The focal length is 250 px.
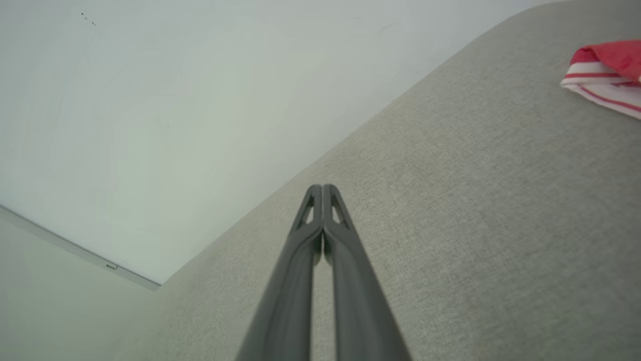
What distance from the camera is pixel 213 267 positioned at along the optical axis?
44.3 cm

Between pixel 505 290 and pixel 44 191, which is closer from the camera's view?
pixel 505 290

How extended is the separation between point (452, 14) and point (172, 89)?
0.648 meters

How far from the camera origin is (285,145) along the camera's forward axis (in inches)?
25.99

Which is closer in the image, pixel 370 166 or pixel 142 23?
pixel 370 166

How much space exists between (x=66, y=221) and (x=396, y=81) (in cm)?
114.1

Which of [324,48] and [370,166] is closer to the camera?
[370,166]

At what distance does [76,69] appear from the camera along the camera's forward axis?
0.547 metres

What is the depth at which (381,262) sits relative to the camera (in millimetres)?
208

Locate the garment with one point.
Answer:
(605, 72)

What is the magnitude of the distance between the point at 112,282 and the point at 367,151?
1092mm

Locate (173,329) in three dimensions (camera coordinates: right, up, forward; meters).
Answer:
(-0.240, -0.246, 0.393)

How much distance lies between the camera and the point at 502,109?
231 millimetres

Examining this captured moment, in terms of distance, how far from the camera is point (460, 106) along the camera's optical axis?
0.275 meters

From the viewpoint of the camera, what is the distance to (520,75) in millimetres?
245

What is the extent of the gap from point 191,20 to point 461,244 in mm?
620

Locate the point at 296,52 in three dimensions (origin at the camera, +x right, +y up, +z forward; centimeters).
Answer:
(-5.0, 27.9, 53.9)

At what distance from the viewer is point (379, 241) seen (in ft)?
0.734
